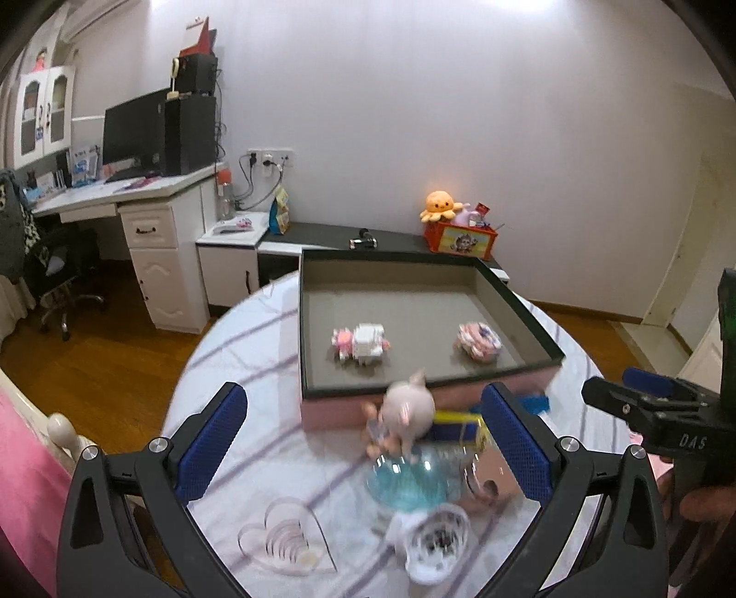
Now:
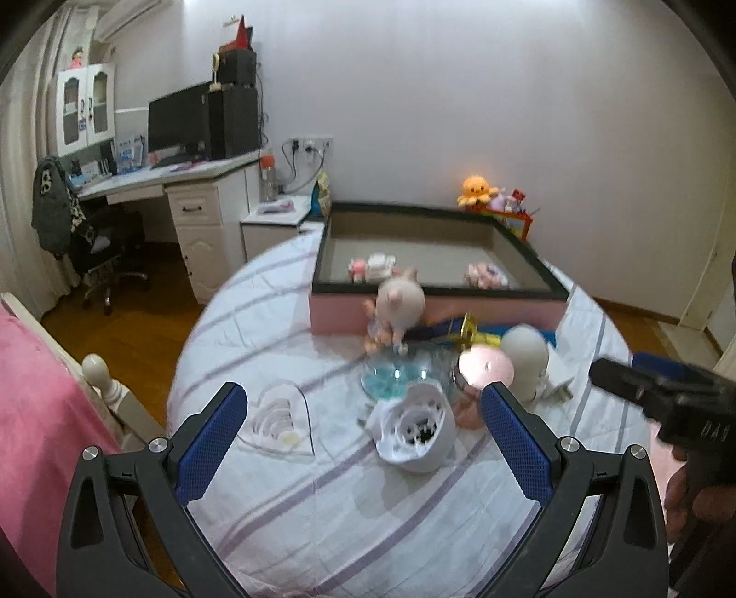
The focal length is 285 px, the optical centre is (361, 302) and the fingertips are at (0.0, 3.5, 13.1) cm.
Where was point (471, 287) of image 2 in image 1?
[470, 364]
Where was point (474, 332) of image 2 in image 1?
[487, 438]
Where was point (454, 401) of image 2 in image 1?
[466, 499]
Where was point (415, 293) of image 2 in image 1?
[426, 405]
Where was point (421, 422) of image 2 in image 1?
[439, 530]
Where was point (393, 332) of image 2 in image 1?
[401, 443]
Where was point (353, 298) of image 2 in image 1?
[351, 400]
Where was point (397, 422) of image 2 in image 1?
[418, 537]
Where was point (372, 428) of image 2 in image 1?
[394, 544]
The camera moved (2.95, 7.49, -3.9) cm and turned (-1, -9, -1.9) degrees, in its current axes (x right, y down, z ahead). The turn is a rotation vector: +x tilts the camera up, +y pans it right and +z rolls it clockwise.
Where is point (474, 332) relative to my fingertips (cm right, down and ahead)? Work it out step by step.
In image 1: (487, 438)
Lens distortion: too large to triangulate
Depth by eye: about 19.9 cm
Right of the camera: about 8.5 cm
Down from the camera: about 2.3 cm
Offset = (right, down, depth) - fingertips = (8.5, 2.3, 19.9) - (0.0, 3.5, 13.1) = (8.5, -1.2, 6.8) cm
Between the fingers? no
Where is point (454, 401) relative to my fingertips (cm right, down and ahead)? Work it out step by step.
In image 1: (466, 499)
Lens distortion: too large to triangulate
Depth by eye: about 18.6 cm
Right of the camera: about 6.7 cm
Down from the camera: about 7.0 cm
Offset = (right, down, depth) - fingertips = (6.7, 7.0, 18.6) - (0.0, 3.5, 13.1) = (6.7, 3.5, 5.5) cm
Between the fingers? no
